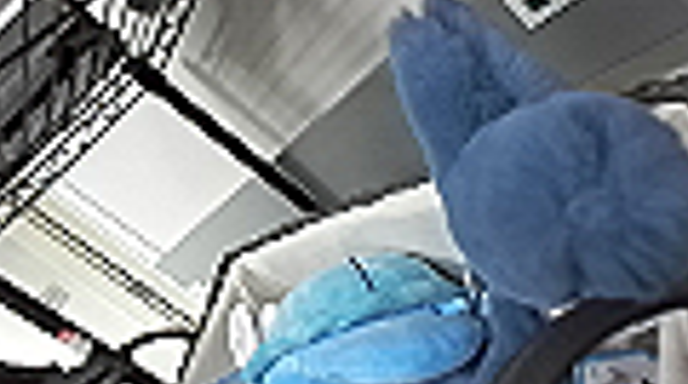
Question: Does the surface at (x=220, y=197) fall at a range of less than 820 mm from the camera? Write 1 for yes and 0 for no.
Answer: 0

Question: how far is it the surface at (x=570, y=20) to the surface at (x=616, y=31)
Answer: Close to 37 mm.

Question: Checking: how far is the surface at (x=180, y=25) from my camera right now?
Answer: About 676 mm.

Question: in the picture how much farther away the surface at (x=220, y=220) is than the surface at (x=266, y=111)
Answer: Depth difference is 393 mm.

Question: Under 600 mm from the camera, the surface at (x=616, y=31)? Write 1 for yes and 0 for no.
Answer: 1

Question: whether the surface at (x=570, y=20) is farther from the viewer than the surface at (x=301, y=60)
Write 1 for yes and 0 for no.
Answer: 0

